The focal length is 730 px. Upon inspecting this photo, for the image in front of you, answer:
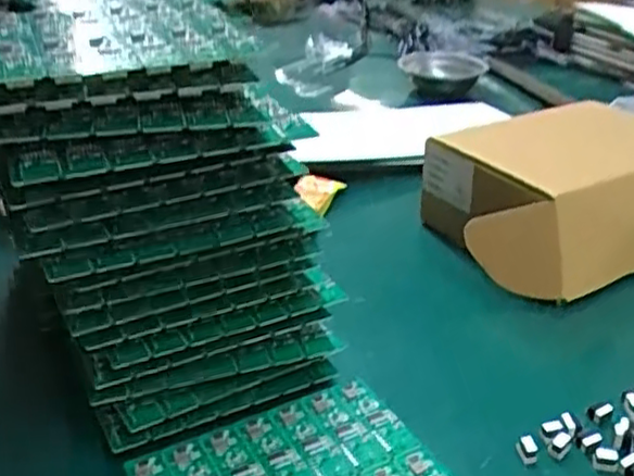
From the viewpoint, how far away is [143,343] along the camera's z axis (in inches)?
16.42

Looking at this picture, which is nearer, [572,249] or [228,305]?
[228,305]

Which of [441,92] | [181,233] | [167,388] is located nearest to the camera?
[181,233]

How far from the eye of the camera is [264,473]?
1.294 ft

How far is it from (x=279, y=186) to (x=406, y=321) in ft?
0.669

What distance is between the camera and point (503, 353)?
22.04 inches

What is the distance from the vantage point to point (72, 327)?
38.5cm

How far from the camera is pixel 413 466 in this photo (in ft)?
1.295

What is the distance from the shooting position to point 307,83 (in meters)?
1.157

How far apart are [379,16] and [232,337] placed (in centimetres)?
124.9

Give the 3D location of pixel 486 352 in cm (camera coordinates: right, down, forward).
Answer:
(13.0, 8.8, 55.7)

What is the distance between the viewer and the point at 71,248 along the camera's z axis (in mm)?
365

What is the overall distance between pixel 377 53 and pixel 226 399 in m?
1.053

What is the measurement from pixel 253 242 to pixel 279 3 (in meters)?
1.328

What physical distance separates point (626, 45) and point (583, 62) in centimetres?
7.6

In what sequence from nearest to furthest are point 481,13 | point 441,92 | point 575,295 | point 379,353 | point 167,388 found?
point 167,388 < point 379,353 < point 575,295 < point 441,92 < point 481,13

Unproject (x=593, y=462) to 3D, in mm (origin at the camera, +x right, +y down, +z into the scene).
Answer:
(164, 133, 430)

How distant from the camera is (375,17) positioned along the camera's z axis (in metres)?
1.550

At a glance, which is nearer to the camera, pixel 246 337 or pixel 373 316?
pixel 246 337

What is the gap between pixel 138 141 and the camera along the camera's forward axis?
14.26 inches

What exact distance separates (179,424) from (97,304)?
3.88 inches

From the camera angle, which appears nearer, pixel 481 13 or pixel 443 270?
pixel 443 270

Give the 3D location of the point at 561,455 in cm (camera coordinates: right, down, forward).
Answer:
(14.6, 13.0, 43.4)
